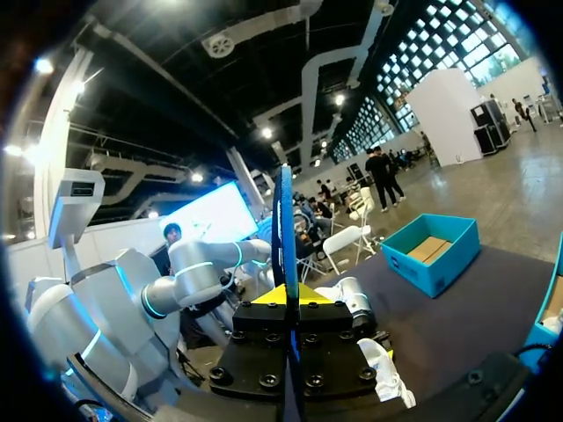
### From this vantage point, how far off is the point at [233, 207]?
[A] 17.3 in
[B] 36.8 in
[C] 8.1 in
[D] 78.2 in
[D]

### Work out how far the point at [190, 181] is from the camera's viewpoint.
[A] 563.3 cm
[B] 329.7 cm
[A]

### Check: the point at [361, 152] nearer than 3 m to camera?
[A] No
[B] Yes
[A]

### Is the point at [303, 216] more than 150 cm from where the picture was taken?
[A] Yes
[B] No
[A]

